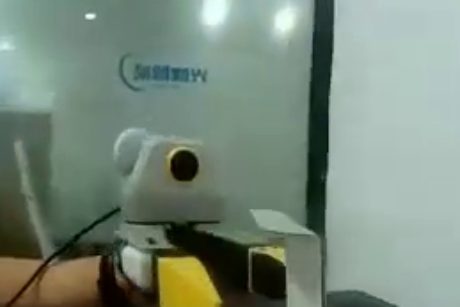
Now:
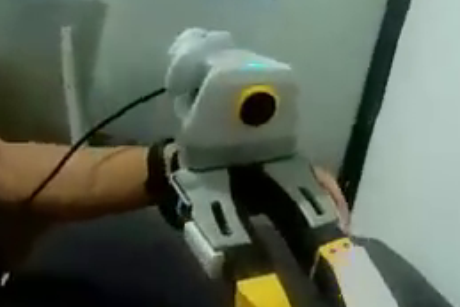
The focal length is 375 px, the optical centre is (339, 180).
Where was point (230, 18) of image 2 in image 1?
[166, 111]
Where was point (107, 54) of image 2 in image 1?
[60, 163]
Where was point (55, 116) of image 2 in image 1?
[21, 229]
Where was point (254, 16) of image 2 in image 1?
[190, 106]
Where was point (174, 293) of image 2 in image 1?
out of view
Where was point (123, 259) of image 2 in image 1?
out of view
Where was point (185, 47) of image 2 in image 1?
moved
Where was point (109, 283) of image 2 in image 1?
out of view
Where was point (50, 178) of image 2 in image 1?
moved
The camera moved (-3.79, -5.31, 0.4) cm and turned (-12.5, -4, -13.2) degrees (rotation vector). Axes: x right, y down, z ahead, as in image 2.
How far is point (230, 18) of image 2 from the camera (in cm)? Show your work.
Same point in image 1: (166, 111)
Lens distortion: too large to triangulate
Depth by eye ≈ 84.7 cm
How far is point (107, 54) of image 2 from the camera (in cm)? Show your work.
Same point in image 1: (60, 163)
Lens distortion: too large to triangulate
Depth by eye ≈ 77.3 cm
